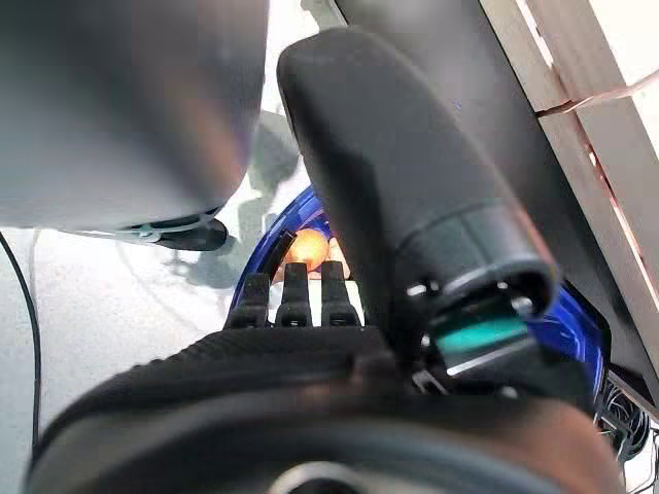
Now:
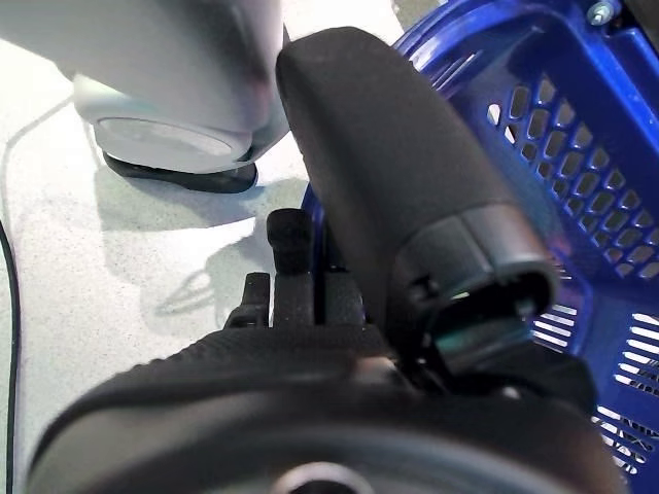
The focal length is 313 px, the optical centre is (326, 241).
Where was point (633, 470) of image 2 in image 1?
hidden
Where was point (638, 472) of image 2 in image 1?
hidden
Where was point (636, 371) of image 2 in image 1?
hidden
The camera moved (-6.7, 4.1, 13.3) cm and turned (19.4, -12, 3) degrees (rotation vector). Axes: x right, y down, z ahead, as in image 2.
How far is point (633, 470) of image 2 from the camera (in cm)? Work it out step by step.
Match in image 1: hidden, so can't triangulate
Depth by eye: about 28.2 cm
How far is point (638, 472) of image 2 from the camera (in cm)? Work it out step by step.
Match in image 1: hidden, so can't triangulate
Depth by eye: about 27.7 cm
